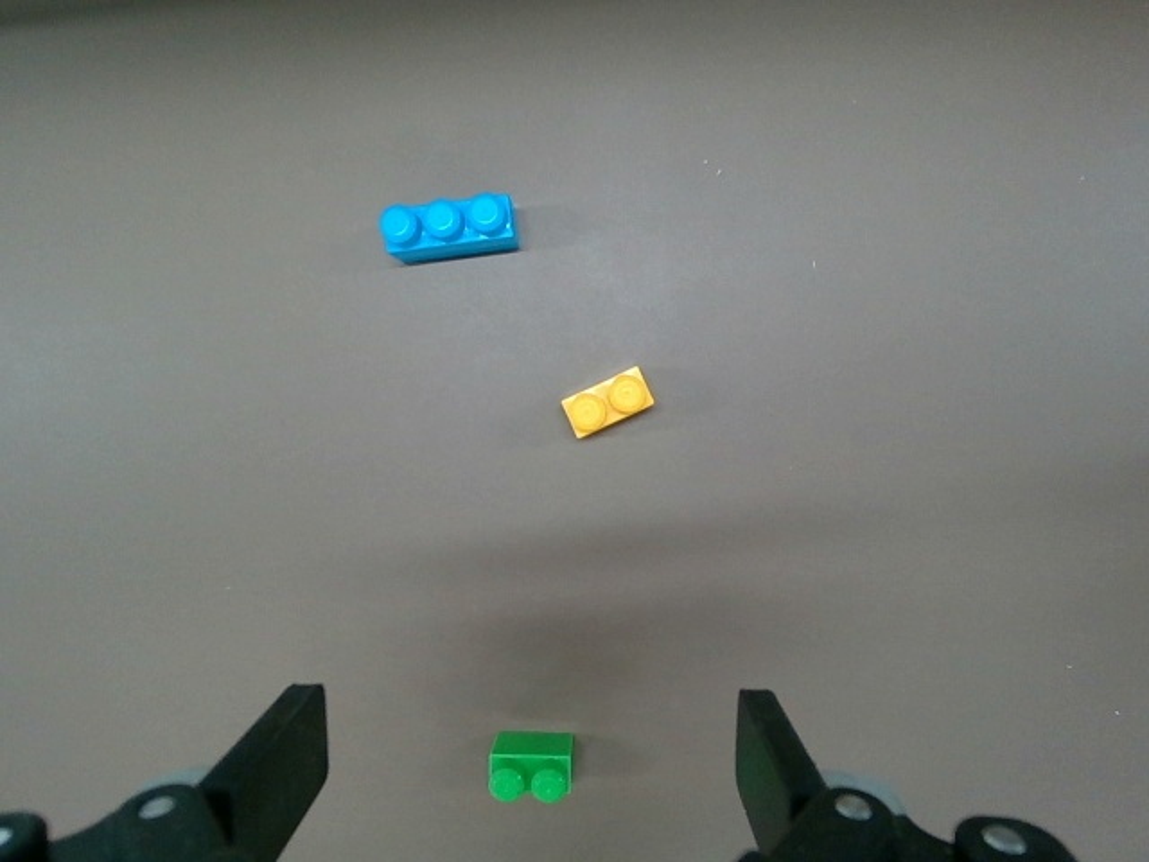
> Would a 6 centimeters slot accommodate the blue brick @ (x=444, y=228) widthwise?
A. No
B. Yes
B
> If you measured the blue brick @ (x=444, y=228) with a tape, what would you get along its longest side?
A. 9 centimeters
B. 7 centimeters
A
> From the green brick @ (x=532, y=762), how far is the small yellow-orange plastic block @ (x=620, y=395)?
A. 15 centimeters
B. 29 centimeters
B
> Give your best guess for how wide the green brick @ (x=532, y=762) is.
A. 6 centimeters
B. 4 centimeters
A
